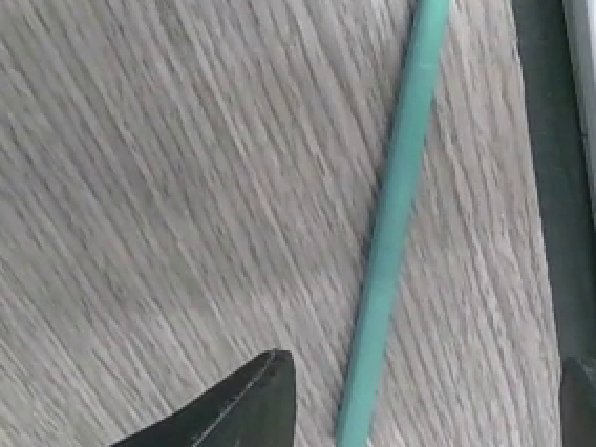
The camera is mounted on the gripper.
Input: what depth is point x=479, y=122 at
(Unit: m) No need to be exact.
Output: 0.17 metres
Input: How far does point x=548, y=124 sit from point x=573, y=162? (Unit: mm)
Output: 14 millimetres
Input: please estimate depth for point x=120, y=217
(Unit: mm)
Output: 168 millimetres
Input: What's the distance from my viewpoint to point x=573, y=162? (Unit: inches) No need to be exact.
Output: 8 inches
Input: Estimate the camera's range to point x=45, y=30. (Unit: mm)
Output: 149 millimetres
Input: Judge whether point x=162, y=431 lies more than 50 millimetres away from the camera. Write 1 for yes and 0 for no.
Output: 1
